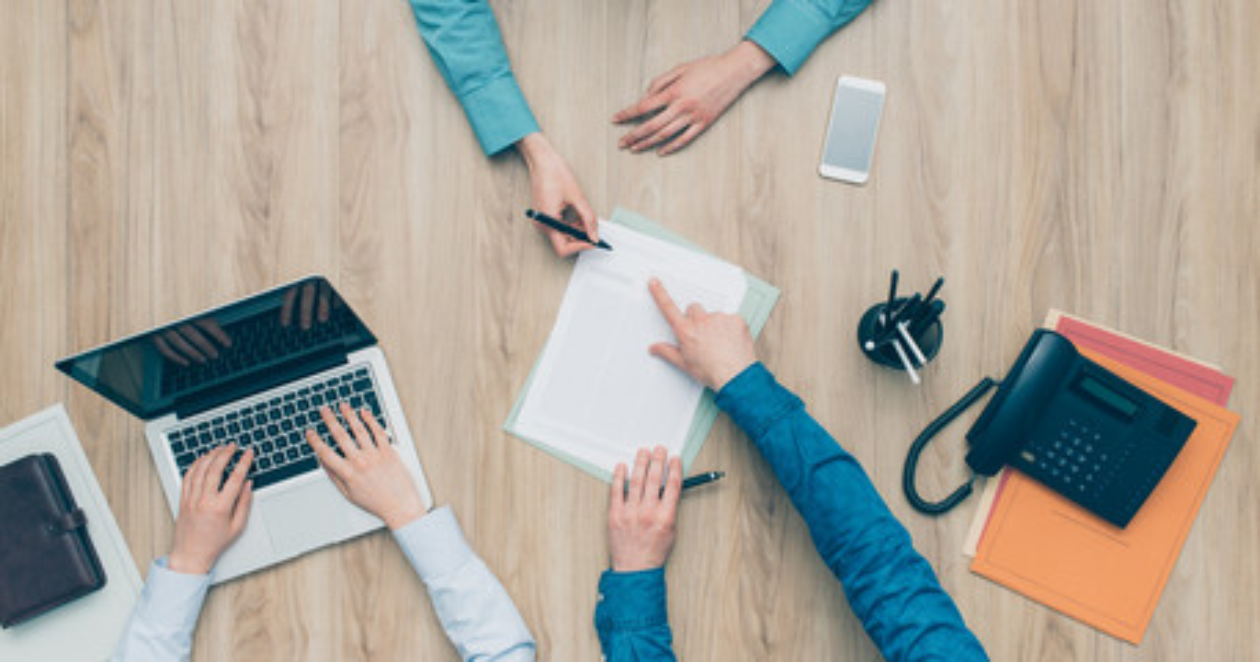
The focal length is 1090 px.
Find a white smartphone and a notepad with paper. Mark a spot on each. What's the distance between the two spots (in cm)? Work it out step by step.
White smartphone: pixel (853, 131), depth ≈ 140.3 cm
Notepad with paper: pixel (613, 351), depth ≈ 139.1 cm
Difference across the image ≈ 41.9 cm
Depth difference = 140.3 - 139.1 = 1.2 cm
Total distance = √(difference across the image² + depth difference²) = √(41.9² + 1.2²) = 41.9 cm
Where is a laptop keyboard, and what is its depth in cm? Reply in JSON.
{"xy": [279, 426], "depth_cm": 138.7}
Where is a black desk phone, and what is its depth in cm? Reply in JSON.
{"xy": [1065, 431], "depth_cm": 135.9}
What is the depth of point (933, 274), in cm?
140.5
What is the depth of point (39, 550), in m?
1.357
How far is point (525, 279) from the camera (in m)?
1.406
